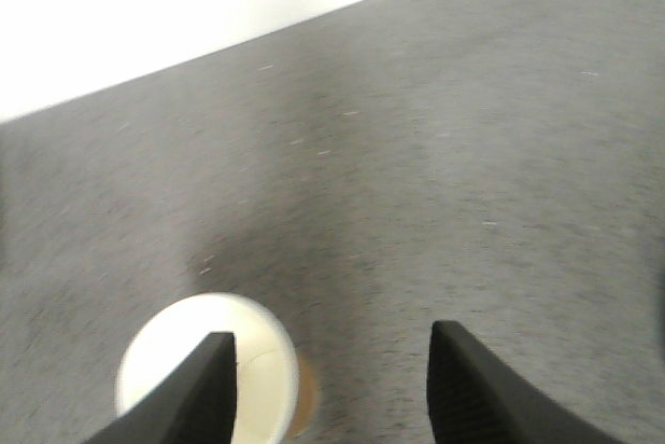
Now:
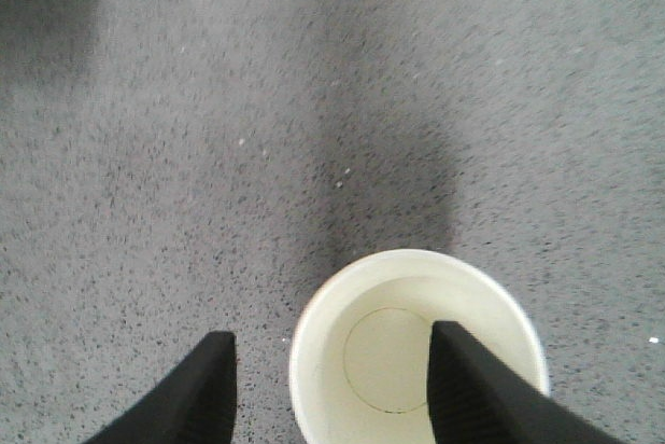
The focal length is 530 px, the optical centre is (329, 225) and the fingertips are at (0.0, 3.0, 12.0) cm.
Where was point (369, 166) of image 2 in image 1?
[224, 249]
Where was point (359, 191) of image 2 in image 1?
[221, 270]
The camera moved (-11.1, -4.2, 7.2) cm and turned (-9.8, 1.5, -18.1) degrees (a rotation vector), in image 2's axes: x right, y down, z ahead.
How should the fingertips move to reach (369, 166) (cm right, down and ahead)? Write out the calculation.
Match in image 1: (224, 249)
Lens distortion: small
With the camera's turn undone = (224, 249) rotated by (9.8, -1.5, 18.1) degrees = (220, 123)
Disparity in x = 220 - 369 = -149 px
Pixels from centre = 220 - 329 = -109 px
Depth = (focal length · move right - pixels from centre · move ahead) / disparity = (530 · (-11.1) - (-109) · 7.2) / (-149) = (-5883 - (-784.8)) / (-149) = -5098.2 / (-149) = 34.2 cm
Right of the camera = (x - centre x) · depth / focal length = (369 - 329) · 34.2 / 530 = 2.6 cm
Down from the camera = (y - centre y) · depth / focal length = (166 - 225) · 34.2 / 530 = -3.8 cm
From the fingertips = (right, down, depth) - fingertips = (2.6, -3.8, 34.2) - (0.0, 3.0, 12.0) = (2.6, -6.8, 22.2) cm
Is that point where the fingertips would close? no
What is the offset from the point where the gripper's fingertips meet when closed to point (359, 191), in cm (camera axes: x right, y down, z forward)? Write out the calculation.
Match in image 1: (221, 270)
Lens distortion: small
With the camera's turn undone = (221, 270) rotated by (9.8, -1.5, 18.1) degrees = (212, 142)
Disparity in x = 212 - 359 = -147 px
Pixels from centre = 212 - 329 = -117 px
Depth = (focal length · move right - pixels from centre · move ahead) / disparity = (530 · (-11.1) - (-117) · 7.2) / (-147) = (-5883 - (-842.4)) / (-147) = -5040.6 / (-147) = 34.3 cm
Right of the camera = (x - centre x) · depth / focal length = (359 - 329) · 34.3 / 530 = 1.9 cm
Down from the camera = (y - centre y) · depth / focal length = (191 - 225) · 34.3 / 530 = -2.2 cm
From the fingertips = (right, down, depth) - fingertips = (1.9, -2.2, 34.3) - (0.0, 3.0, 12.0) = (1.9, -5.2, 22.3) cm
Is that point where the fingertips would close? no
